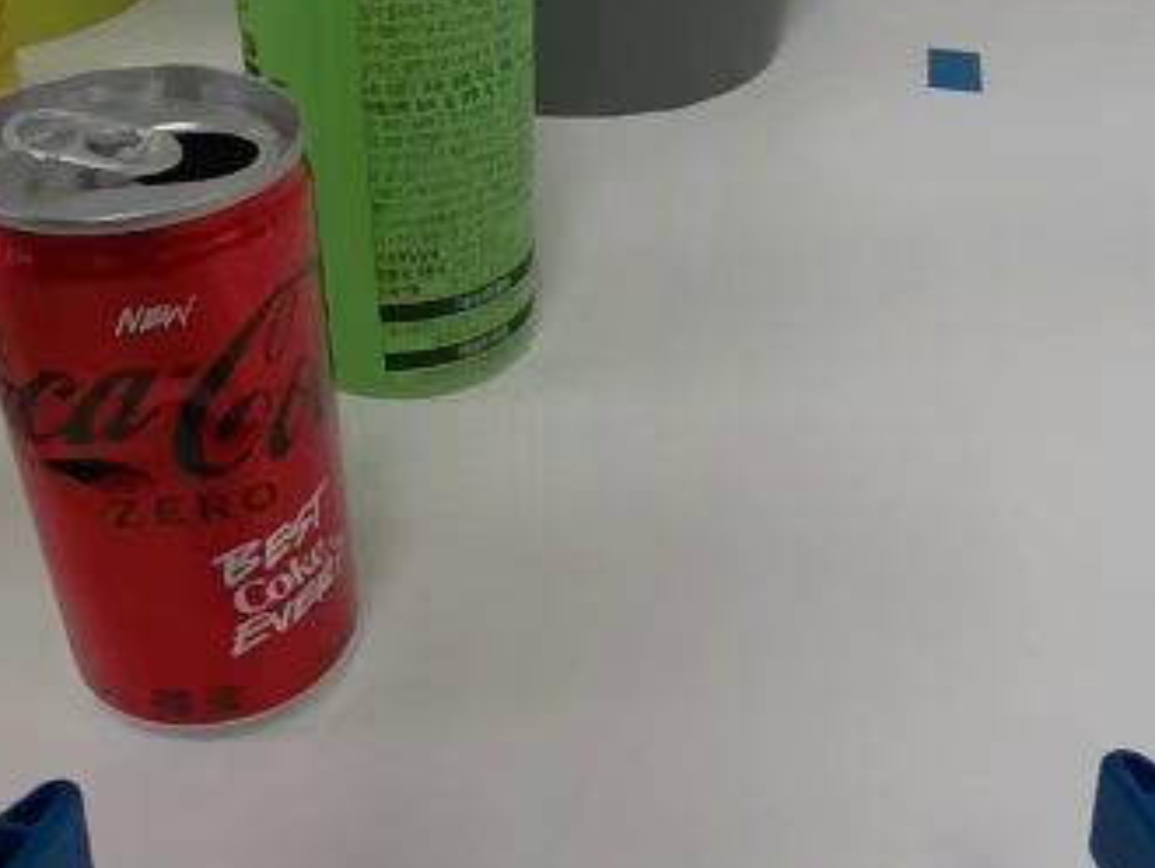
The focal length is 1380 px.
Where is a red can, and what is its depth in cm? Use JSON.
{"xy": [145, 302], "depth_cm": 18.8}
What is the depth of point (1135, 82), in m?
0.497
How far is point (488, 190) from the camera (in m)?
0.304
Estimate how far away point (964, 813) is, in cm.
23.3
